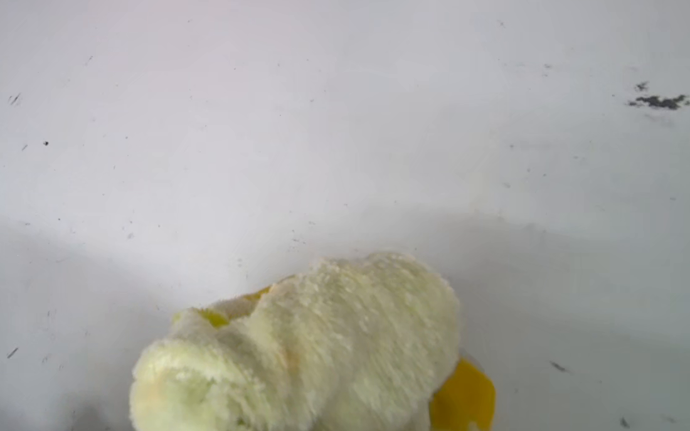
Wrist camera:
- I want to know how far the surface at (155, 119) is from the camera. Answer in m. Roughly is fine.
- ~0.35 m
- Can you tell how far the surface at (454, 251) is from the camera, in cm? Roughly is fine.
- ~26 cm
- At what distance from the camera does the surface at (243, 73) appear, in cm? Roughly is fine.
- ~37 cm
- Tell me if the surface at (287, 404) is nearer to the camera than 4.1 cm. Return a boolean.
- False
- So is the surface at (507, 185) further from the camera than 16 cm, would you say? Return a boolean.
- True
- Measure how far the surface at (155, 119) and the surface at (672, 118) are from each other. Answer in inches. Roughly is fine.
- ~14 in
